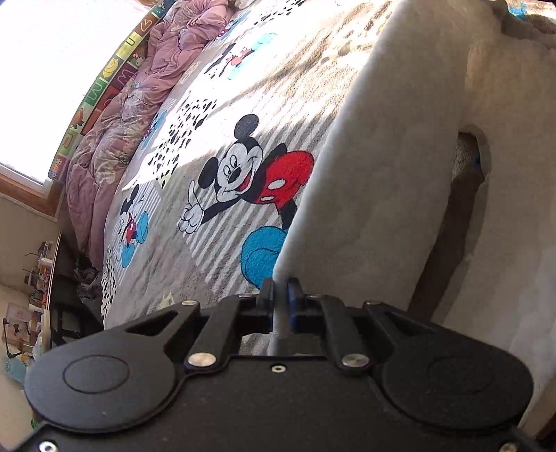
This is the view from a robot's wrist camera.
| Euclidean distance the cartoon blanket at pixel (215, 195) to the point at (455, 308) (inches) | 14.4 |
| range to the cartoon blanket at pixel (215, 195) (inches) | 16.2 |
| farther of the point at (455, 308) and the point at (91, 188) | point at (91, 188) |
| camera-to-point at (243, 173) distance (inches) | 15.0 |
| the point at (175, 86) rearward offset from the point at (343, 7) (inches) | 24.4 |
